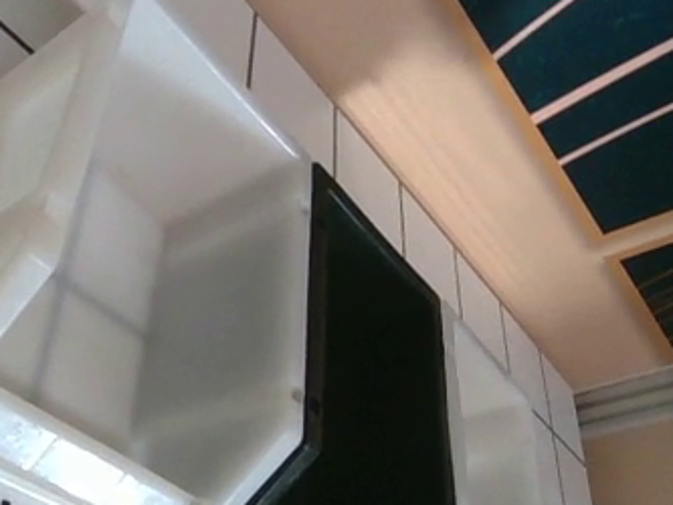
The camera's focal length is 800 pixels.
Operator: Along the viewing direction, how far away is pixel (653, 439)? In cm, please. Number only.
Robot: 93.9
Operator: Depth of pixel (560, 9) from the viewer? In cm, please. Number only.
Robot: 58.6
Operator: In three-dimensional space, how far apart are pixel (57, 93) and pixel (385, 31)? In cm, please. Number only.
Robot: 36.5
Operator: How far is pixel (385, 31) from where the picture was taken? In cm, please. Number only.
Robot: 59.0
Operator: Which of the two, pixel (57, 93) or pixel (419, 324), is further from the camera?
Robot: pixel (419, 324)
